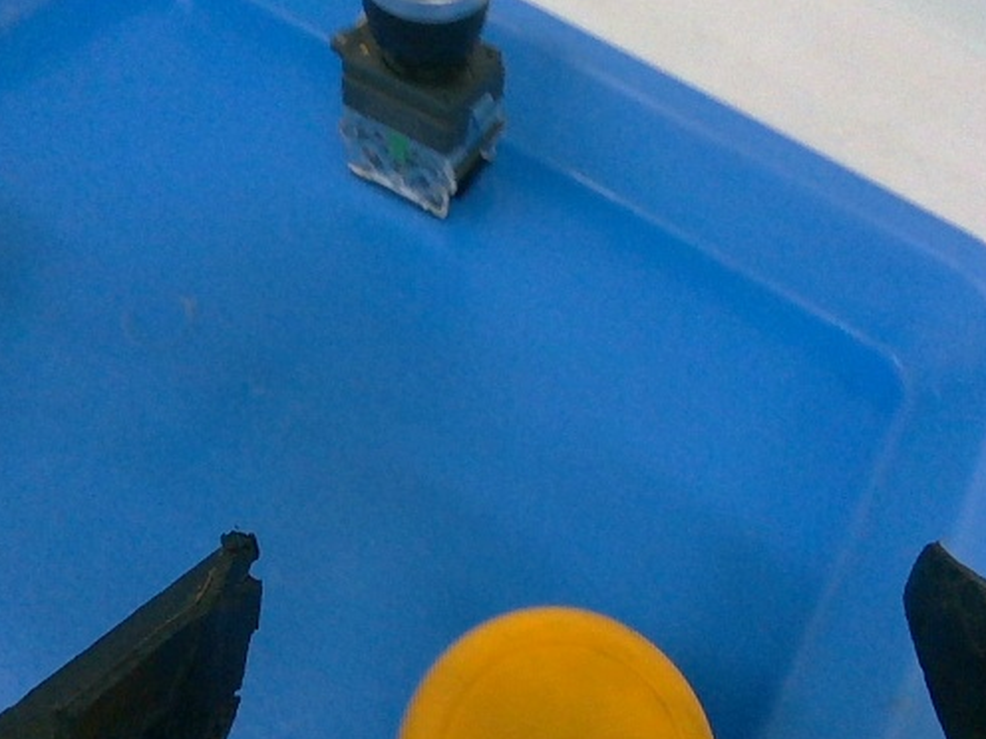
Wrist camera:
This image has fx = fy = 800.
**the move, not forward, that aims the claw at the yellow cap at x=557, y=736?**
left: 0.3 cm, then down: 1.1 cm

